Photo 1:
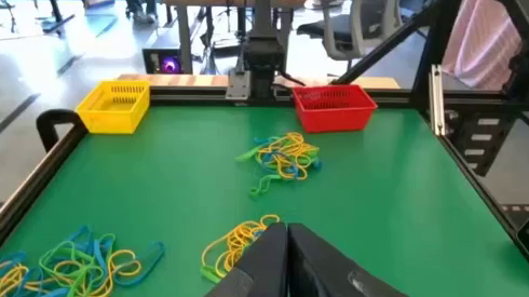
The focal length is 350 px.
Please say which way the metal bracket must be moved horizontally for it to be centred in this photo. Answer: left
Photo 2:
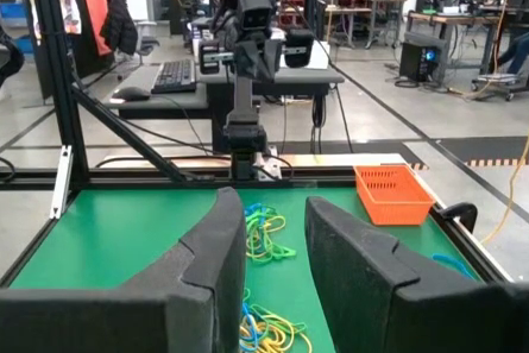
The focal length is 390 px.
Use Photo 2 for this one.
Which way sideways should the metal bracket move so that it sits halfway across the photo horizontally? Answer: right
